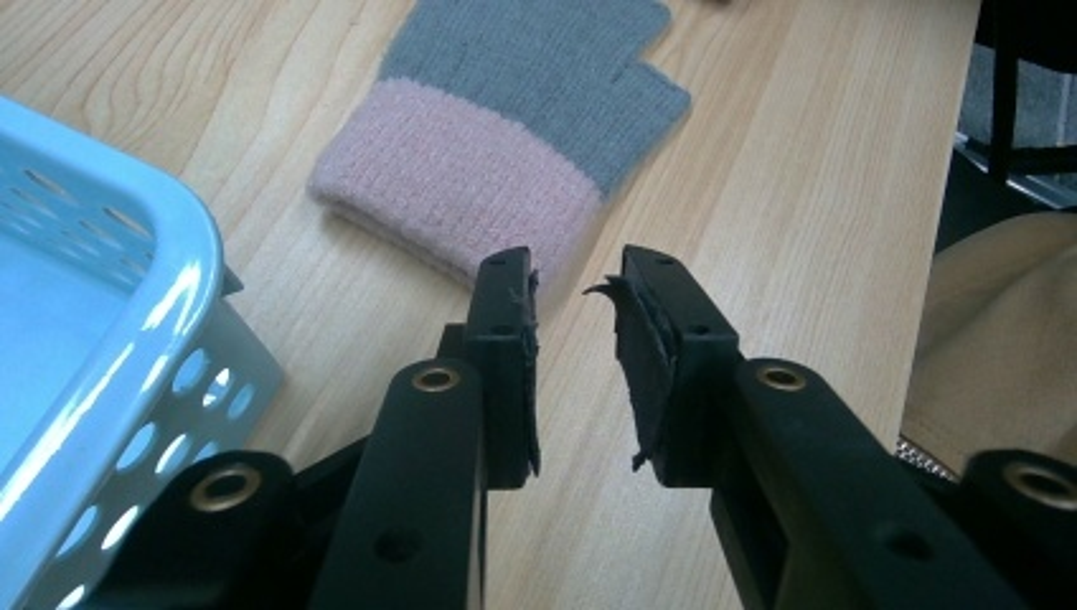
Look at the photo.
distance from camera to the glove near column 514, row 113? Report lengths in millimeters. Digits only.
184
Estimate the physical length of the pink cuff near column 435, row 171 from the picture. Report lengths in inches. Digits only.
3.2
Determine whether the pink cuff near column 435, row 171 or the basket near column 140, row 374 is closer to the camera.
basket
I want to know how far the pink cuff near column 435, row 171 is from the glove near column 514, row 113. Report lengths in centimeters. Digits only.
3.8
